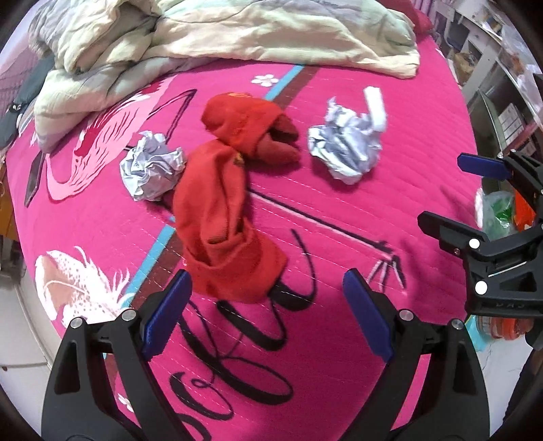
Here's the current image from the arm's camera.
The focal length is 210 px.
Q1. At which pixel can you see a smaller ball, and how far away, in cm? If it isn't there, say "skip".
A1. x=151, y=166, 14.3 centimeters

